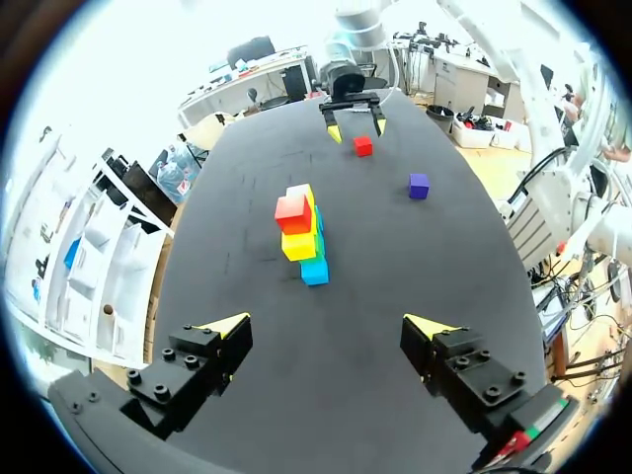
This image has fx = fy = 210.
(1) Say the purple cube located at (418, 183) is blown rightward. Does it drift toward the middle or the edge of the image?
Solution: The edge.
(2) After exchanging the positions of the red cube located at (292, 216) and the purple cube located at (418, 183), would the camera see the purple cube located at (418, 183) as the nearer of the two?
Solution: Yes.
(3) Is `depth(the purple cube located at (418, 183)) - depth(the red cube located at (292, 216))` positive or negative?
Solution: Positive.
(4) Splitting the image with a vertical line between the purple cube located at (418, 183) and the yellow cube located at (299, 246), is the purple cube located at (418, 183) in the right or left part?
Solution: Right.
